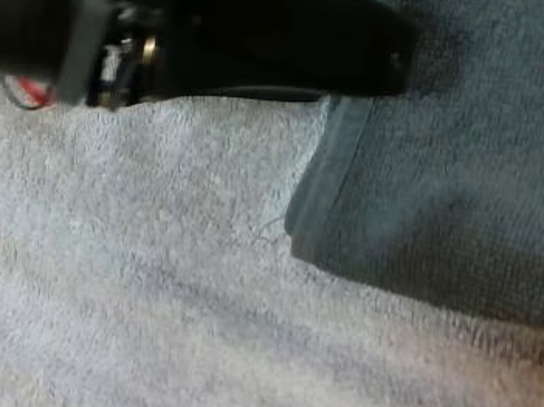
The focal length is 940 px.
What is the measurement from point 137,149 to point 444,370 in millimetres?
142

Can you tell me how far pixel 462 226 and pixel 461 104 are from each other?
1.57 inches

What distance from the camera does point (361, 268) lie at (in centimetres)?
30.6

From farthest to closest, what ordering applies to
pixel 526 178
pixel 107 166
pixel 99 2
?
pixel 107 166 > pixel 526 178 > pixel 99 2

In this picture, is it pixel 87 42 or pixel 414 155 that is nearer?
pixel 87 42

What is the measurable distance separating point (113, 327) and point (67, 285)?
2.8cm

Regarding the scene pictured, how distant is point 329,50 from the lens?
0.826 feet

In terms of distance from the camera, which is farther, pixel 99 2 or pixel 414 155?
pixel 414 155

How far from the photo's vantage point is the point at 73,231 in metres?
0.367

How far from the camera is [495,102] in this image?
30.0 centimetres

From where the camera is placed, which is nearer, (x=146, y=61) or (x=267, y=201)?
(x=146, y=61)

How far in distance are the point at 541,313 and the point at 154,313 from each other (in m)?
0.137

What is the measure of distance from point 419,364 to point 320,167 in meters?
0.073

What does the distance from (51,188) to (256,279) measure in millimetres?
100

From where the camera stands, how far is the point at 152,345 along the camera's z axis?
344 mm

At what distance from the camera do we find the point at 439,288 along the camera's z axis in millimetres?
296

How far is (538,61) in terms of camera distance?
0.296m

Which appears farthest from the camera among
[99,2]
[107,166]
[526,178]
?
[107,166]

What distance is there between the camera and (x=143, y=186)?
0.355 m

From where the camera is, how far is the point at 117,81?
247mm

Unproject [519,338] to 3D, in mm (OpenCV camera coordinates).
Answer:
(74, 41, 289)

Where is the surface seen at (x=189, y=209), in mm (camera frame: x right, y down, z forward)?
(-30, 2, 345)

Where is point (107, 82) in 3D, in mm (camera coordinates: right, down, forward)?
(-43, -32, 248)
